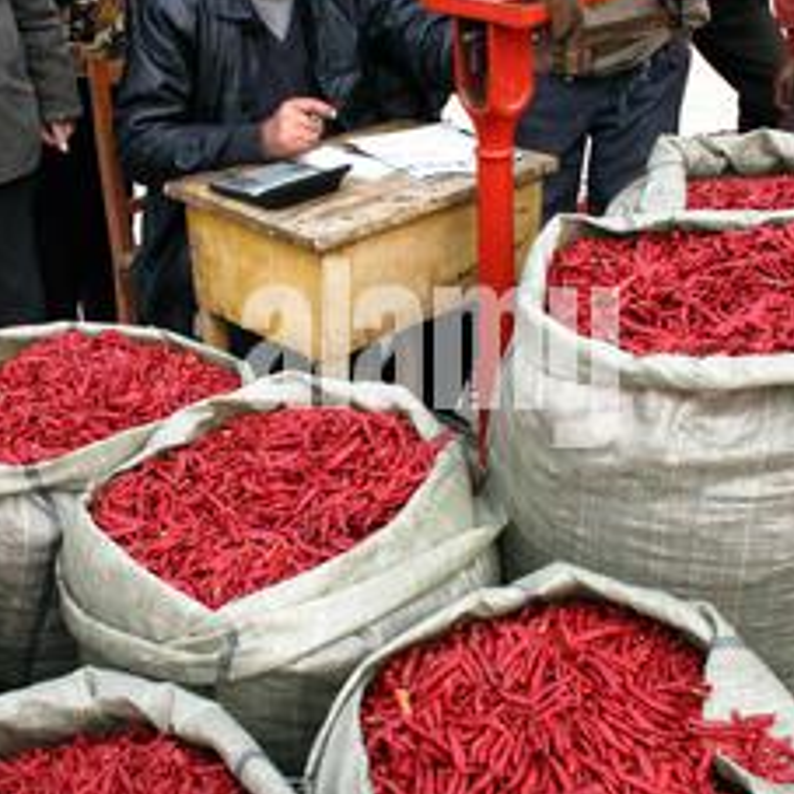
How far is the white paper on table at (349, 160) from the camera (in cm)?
295.7
